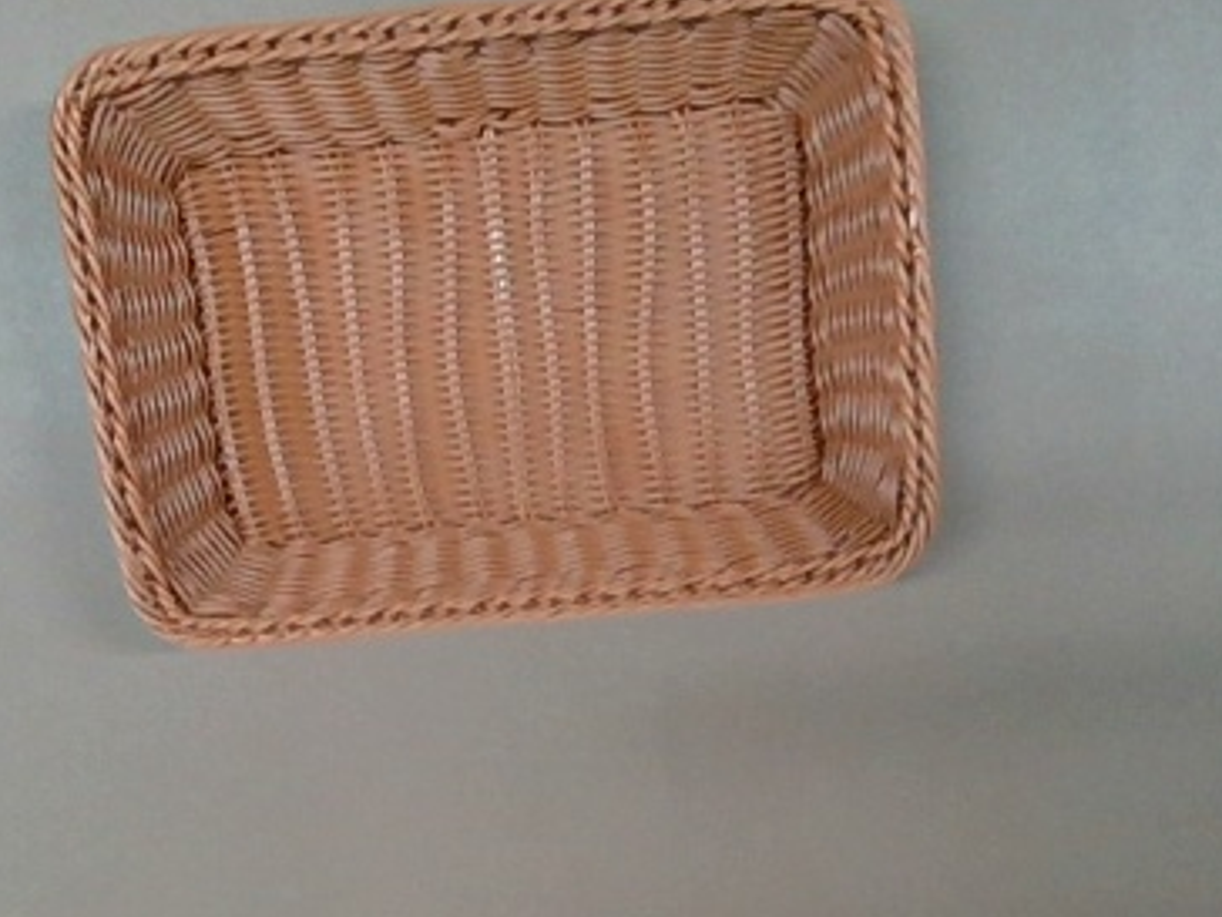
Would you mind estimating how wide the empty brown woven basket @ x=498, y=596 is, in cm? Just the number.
24.6
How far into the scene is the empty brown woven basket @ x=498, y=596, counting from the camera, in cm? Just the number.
56.1
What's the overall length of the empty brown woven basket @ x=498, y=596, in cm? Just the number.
34.7
